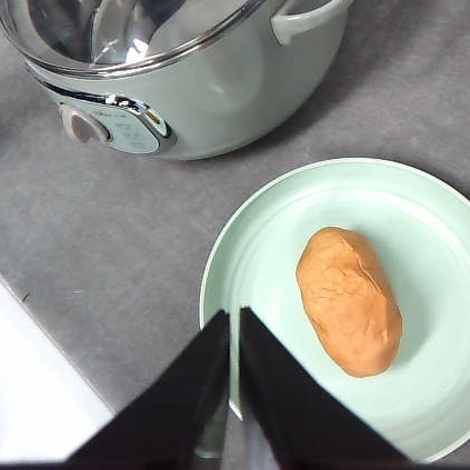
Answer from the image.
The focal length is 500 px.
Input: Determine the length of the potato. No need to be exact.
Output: 9 cm.
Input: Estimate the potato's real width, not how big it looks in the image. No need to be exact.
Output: 5 cm.
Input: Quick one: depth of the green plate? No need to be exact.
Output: 33 cm.
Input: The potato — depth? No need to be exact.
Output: 30 cm.
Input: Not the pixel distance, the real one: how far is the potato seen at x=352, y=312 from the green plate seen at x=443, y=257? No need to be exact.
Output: 8 cm.
